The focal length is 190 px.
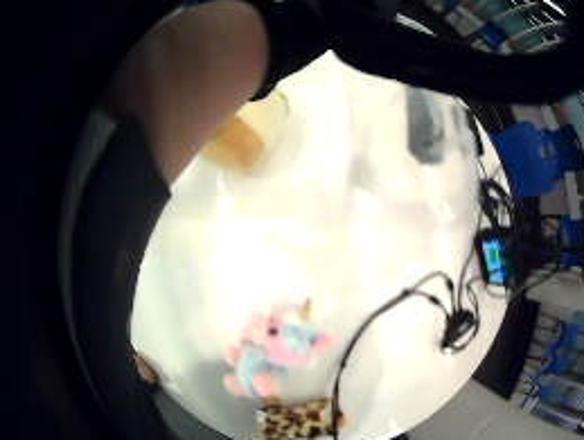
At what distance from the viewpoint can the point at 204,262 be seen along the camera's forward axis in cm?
24.1

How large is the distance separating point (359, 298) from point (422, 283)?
11.8cm

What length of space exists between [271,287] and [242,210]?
0.108 metres

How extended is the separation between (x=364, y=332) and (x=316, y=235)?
176mm

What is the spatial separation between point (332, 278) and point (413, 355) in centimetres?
23.9

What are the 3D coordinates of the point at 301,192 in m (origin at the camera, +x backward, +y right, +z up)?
(-0.251, 0.011, 0.036)

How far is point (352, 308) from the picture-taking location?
0.814 feet

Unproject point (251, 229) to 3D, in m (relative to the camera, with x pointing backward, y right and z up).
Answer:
(-0.247, -0.055, -0.011)

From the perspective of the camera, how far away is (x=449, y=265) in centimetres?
24.3

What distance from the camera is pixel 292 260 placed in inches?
9.53

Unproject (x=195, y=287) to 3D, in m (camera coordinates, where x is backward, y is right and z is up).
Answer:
(-0.238, -0.146, -0.090)

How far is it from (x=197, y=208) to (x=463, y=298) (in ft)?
1.674

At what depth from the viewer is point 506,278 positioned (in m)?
0.168

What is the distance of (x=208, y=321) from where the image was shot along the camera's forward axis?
232 millimetres

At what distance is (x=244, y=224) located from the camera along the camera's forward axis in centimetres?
24.8

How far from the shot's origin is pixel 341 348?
9.49 inches

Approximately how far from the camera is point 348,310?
24.8 centimetres

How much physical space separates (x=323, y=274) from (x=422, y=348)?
0.259 m
